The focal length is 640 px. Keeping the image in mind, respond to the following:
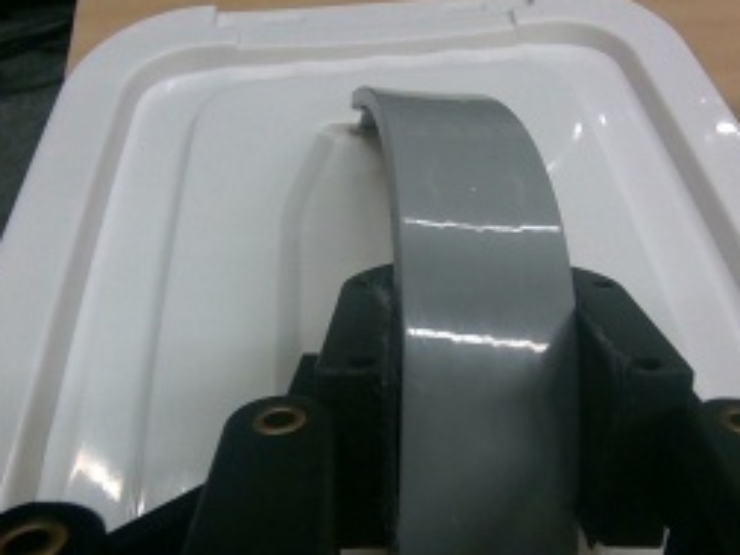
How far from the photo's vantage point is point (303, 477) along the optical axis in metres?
0.063

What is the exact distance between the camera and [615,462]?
0.250ft

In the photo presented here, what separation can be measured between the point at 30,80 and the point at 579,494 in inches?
60.47

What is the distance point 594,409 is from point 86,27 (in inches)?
13.94

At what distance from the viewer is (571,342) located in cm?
8.6

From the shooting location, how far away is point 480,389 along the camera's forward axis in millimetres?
84

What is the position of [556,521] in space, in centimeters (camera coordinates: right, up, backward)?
(2.5, -3.3, -8.4)

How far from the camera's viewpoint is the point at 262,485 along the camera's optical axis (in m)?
0.062

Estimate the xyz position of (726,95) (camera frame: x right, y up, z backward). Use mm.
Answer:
(177, 90, -305)

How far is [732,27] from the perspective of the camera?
341 mm

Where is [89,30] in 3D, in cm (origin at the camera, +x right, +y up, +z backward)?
(-14.5, 12.9, -34.8)

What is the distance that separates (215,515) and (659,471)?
0.052 meters

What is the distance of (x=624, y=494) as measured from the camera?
0.077 metres

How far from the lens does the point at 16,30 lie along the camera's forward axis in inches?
55.38

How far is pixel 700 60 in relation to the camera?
32.4cm
